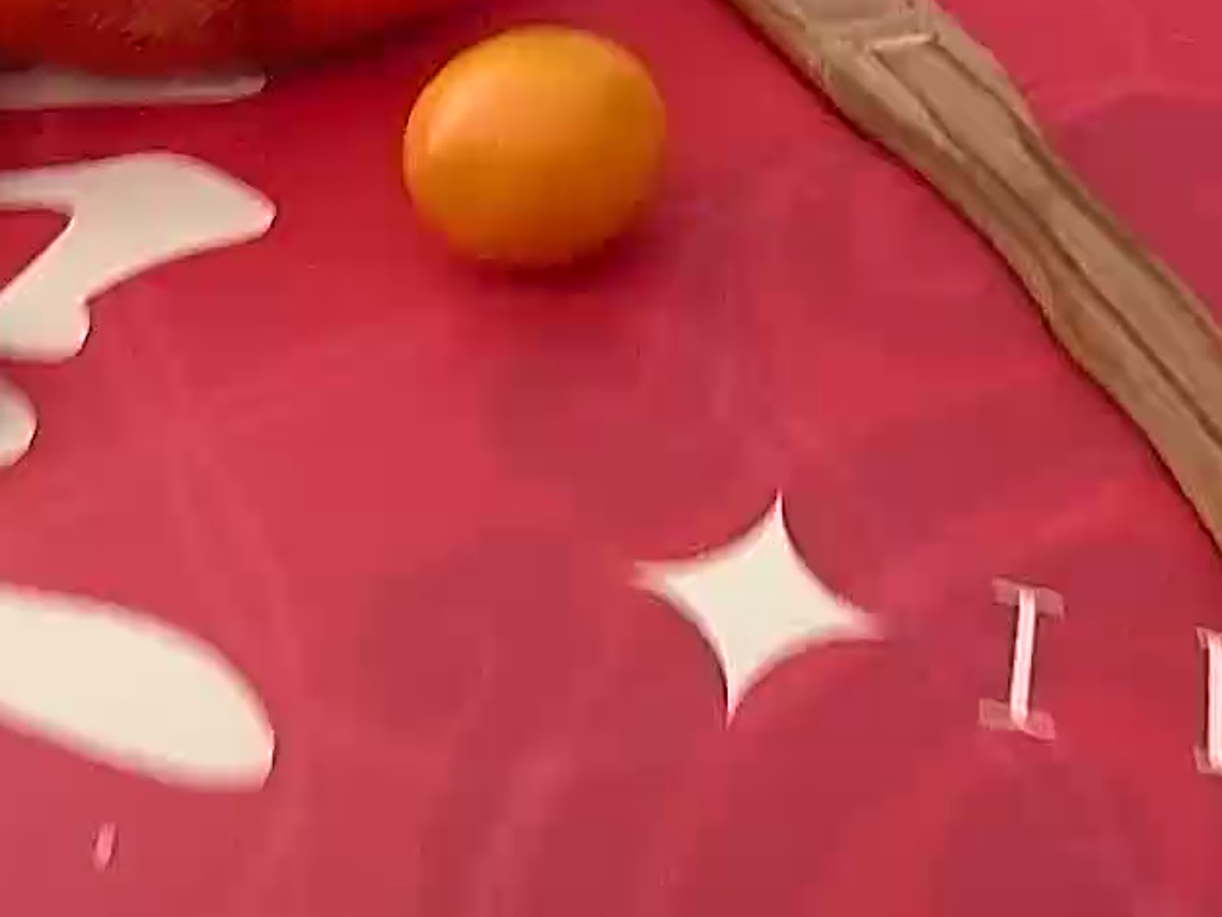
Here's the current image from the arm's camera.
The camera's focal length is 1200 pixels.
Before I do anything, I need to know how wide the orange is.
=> 36 millimetres
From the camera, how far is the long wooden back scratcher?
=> 143 millimetres
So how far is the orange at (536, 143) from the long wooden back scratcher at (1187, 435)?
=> 92 millimetres
